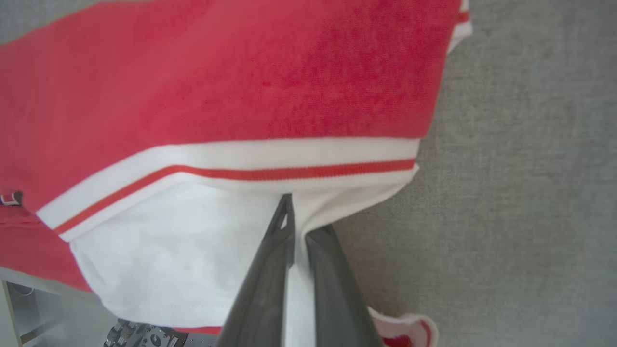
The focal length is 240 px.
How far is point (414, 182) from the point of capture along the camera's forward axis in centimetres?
8.7

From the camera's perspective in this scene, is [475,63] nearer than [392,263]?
Yes

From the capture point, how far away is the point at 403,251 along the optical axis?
3.79 inches

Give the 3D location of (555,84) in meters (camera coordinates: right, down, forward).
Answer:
(0.077, -0.027, 0.070)

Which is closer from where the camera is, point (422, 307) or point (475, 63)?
point (475, 63)

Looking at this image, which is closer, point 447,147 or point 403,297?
point 447,147

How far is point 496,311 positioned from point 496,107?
0.081 meters

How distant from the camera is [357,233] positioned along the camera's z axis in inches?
3.88

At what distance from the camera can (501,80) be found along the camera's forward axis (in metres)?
0.073

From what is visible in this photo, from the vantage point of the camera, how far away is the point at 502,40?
7.0 cm

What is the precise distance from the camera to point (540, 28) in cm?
6.7

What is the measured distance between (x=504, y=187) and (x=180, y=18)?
0.130 meters

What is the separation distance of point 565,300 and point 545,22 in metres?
0.100

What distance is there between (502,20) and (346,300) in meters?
0.093

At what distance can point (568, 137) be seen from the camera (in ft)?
0.237

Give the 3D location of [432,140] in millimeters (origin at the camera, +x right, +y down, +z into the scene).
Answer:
(43, -11, 82)

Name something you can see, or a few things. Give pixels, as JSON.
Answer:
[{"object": "white fabric", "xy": [193, 241]}]

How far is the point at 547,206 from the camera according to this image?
7.9 cm
